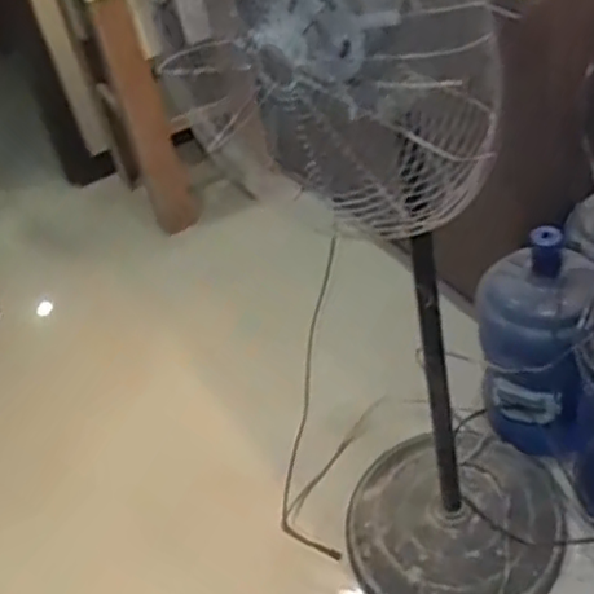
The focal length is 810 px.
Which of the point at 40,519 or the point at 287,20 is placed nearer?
the point at 287,20

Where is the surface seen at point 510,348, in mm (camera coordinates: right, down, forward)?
(392, 95, 1475)

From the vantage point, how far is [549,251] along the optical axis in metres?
1.43

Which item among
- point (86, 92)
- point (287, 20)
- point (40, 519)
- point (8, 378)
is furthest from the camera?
point (86, 92)

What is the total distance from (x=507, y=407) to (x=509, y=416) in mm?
24

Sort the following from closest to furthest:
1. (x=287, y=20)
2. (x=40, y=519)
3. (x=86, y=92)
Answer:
(x=287, y=20) → (x=40, y=519) → (x=86, y=92)

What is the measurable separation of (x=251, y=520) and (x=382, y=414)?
330mm

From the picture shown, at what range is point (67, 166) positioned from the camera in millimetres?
2761

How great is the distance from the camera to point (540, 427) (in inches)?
61.34

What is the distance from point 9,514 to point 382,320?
2.634ft

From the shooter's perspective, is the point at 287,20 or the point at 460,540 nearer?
the point at 287,20

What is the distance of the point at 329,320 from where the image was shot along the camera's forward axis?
5.204 feet

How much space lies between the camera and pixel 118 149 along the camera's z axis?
98.61 inches

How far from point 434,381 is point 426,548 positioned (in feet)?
1.13

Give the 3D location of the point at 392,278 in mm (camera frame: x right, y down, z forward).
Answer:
(182, -35, 1528)

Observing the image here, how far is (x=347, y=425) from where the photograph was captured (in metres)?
1.69

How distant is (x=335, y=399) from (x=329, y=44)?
0.85 m

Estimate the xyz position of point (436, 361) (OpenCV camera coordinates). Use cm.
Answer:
(22.5, 10.3, 130.1)

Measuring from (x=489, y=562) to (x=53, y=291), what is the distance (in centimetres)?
184.2

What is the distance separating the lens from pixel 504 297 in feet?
4.84

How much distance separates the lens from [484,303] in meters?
1.51

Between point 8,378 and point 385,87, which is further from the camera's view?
point 8,378

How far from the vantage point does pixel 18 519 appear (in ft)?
5.42
